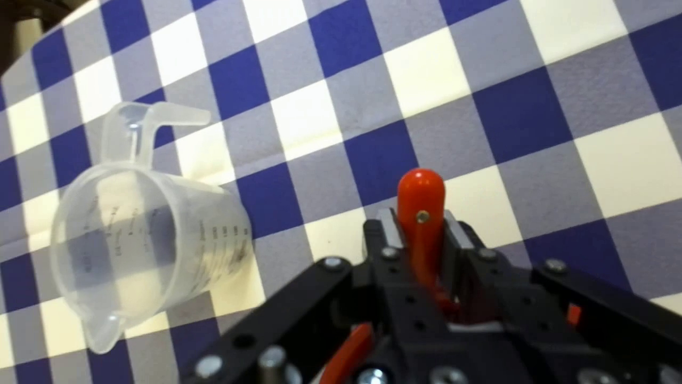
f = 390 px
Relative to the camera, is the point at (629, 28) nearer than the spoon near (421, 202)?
No

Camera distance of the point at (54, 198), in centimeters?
About 32.7 cm.

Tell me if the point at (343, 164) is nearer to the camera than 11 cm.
No

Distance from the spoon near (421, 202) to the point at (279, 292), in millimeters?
Close to 73 mm.

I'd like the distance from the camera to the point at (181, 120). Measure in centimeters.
About 22.4 cm from the camera.

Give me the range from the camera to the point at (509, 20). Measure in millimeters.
225 mm from the camera.

